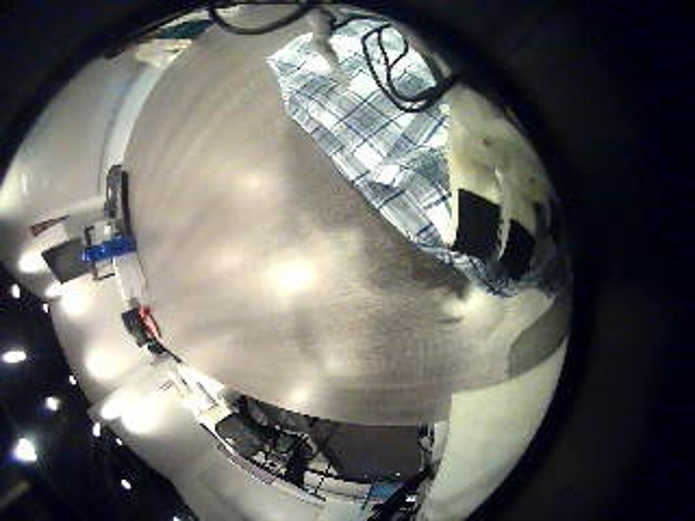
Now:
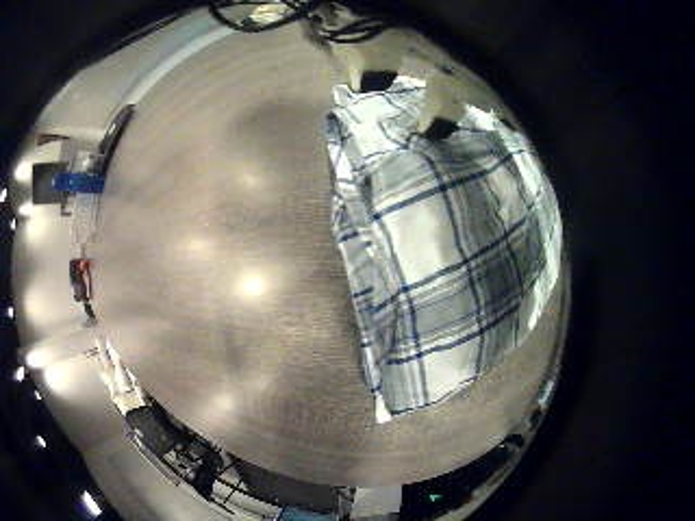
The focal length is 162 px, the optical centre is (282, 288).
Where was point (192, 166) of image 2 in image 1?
[231, 206]
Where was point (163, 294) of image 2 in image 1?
[245, 303]
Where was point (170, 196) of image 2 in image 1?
[223, 233]
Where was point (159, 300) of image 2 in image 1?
[242, 310]
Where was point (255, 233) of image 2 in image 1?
[303, 241]
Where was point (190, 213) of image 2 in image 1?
[247, 241]
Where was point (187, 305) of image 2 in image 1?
[268, 304]
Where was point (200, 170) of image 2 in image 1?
[241, 208]
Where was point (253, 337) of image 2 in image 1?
[323, 309]
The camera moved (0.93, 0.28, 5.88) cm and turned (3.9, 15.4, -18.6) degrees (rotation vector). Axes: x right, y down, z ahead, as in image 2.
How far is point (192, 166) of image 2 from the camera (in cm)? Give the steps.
In image 1: (231, 206)
Lens distortion: too large to triangulate
Depth by eye ~ 12.4 cm
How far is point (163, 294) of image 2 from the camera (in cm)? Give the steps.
In image 1: (245, 303)
Lens distortion: too large to triangulate
Depth by eye ~ 16.0 cm
